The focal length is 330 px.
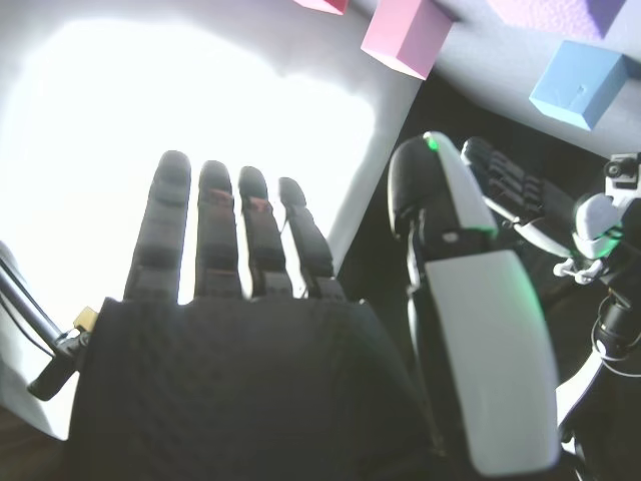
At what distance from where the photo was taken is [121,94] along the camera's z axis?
42.6cm

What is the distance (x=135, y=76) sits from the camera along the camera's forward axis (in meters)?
0.423

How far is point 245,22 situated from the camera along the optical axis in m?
0.452

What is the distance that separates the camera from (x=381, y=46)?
379 mm

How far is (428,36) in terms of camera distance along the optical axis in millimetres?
376

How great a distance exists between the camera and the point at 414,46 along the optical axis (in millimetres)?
373

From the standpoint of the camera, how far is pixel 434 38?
38.2cm

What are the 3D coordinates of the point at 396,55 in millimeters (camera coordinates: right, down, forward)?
(72, -232, 367)

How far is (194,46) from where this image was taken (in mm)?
437

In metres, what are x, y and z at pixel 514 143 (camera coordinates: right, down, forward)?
(0.499, -0.328, 0.897)

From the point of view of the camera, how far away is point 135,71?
42.0 centimetres

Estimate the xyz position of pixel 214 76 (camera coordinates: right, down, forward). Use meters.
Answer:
(-0.166, -0.268, 0.470)
